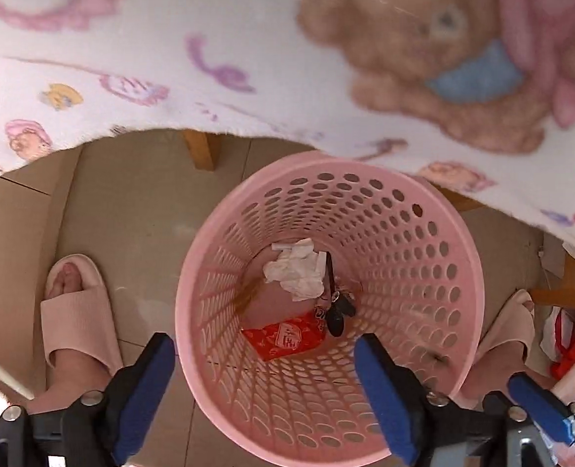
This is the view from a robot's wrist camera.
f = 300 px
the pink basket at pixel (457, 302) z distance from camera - 9 in
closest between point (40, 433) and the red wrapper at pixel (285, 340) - point (40, 433)
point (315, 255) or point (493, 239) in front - point (315, 255)
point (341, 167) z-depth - 8 in
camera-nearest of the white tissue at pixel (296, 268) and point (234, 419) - point (234, 419)
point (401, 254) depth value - 12 in
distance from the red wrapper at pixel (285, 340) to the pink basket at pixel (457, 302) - 8 in
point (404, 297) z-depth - 12 in
